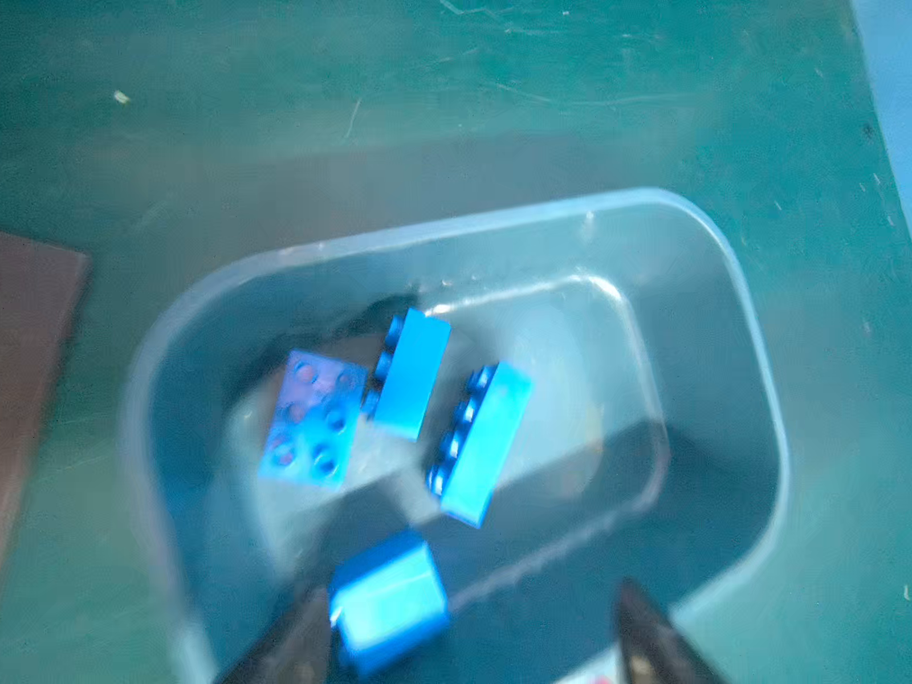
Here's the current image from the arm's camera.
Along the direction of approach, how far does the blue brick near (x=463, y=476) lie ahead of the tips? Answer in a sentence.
Along the tool axis, the blue brick near (x=463, y=476) sits beyond the tool tip by 2.5in.
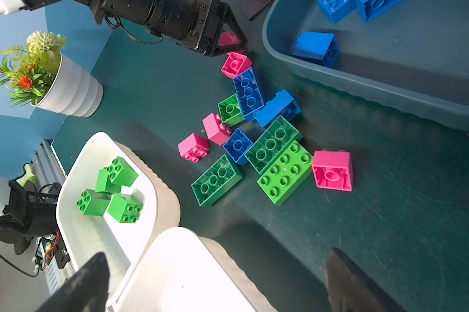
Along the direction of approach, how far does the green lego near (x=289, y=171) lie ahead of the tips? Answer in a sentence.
Along the tool axis, the green lego near (x=289, y=171) sits beyond the tool tip by 5.8in.
